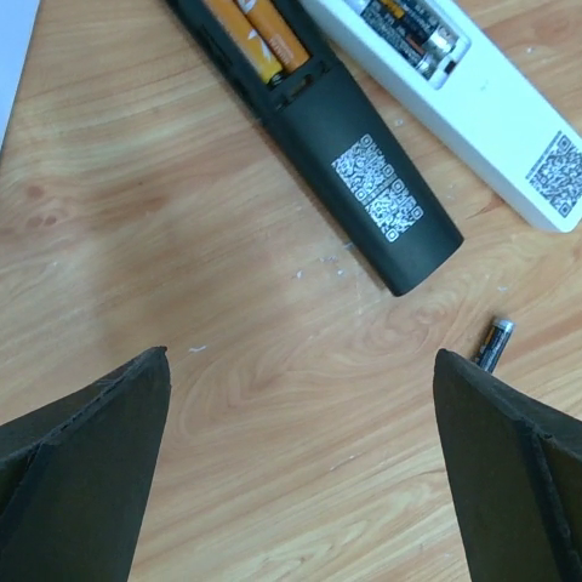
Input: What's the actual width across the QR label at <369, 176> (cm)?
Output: 1.8 centimetres
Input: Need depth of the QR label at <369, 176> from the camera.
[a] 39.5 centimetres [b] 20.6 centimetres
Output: b
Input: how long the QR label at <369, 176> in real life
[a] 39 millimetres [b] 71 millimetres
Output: a
